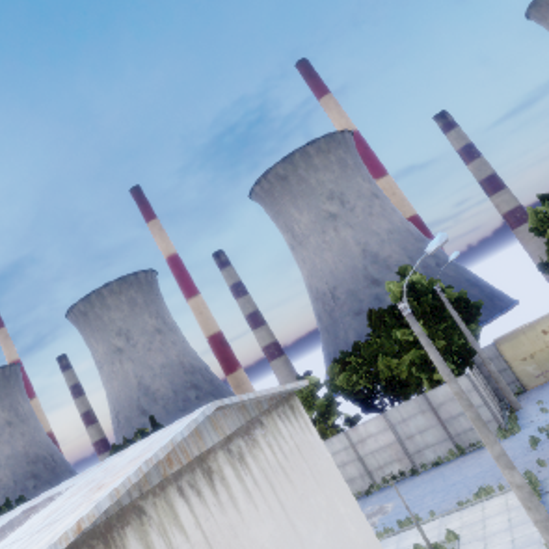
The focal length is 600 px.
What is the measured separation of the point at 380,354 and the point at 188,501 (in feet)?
98.0

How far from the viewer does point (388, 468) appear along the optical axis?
1572 inches

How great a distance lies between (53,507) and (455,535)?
1788 centimetres

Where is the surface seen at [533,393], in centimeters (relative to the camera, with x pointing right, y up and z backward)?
(1641, -788, -4438)

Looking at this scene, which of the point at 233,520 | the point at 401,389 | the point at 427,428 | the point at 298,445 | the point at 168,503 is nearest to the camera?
the point at 168,503

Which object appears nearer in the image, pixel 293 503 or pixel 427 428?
pixel 293 503

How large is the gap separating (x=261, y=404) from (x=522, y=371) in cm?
3058

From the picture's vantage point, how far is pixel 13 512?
1718cm

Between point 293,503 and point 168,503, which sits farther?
point 293,503

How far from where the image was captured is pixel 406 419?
39817 mm

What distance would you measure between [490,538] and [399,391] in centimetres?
1863

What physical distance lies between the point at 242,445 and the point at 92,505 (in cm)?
780

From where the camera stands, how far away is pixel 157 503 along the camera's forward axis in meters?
12.8

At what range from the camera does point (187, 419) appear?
15541mm

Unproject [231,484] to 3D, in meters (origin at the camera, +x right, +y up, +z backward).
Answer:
(-1.29, -5.57, -16.11)

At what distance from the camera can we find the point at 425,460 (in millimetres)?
39368

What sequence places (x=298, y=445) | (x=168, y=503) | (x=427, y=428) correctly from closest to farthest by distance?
1. (x=168, y=503)
2. (x=298, y=445)
3. (x=427, y=428)

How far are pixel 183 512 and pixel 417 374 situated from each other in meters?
30.8

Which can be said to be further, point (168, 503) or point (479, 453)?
point (479, 453)

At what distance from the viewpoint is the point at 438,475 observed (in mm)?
36259

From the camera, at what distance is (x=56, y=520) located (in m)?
11.0

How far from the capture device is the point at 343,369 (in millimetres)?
44547

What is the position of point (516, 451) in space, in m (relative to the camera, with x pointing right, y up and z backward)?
(11.69, -8.95, -33.89)
